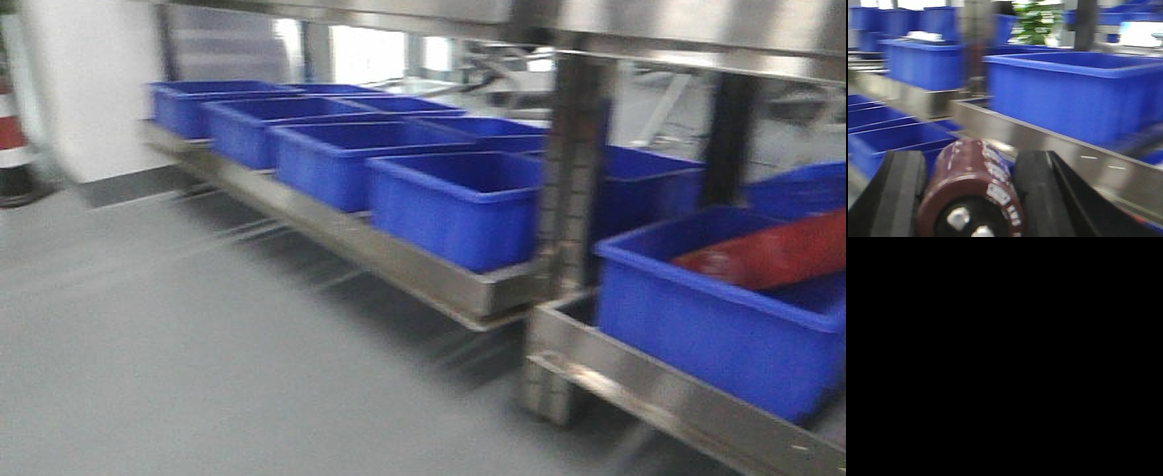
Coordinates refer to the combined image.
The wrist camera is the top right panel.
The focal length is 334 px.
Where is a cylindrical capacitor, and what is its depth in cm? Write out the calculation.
Pixel: (971, 199)
Edge pixels: (922, 198), (1018, 198)
Size in the image = 1018 − 922 = 96 px
True size ≈ 2.8 cm
Distance from the camera = focal length × true size ÷ size in the image = 334 × 2.8 ÷ 96 = 9.7 cm
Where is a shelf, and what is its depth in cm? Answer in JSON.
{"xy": [1037, 135], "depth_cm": 77.2}
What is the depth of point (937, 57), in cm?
105.2
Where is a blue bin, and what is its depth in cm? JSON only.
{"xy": [1078, 91], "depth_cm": 70.2}
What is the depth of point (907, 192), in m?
0.10
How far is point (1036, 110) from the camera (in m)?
0.79
